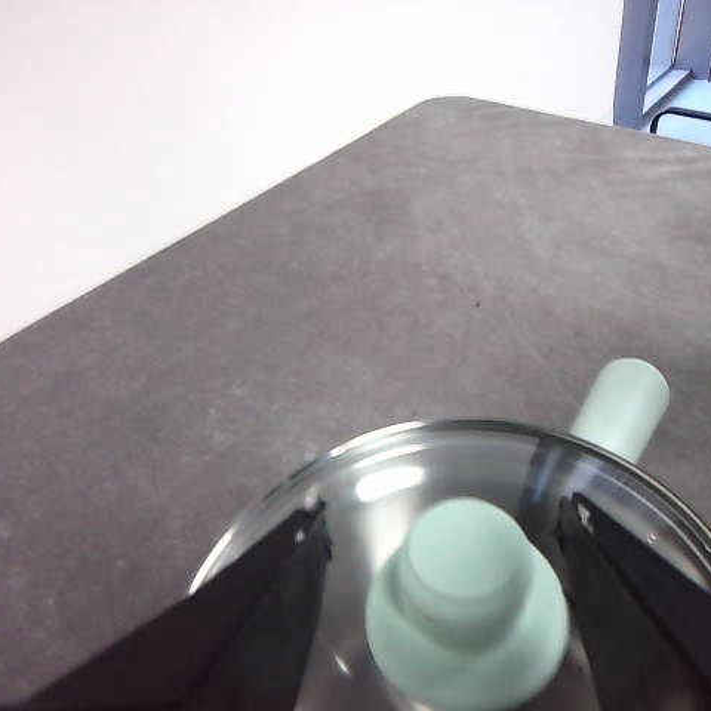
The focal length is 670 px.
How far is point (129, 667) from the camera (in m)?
0.073
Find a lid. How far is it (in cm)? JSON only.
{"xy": [376, 482], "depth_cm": 22.7}
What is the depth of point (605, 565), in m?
0.094
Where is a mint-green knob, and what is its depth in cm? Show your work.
Pixel: (465, 611)
Edges: (393, 557), (552, 676)
Apparent size = √((552 − 393)² + (676 − 557)²) = 199 px
True size ≈ 4.6 cm
Distance = focal length × true size ÷ apparent size = 670 × 4.6 ÷ 199 = 15.5 cm
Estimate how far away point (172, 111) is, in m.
0.575
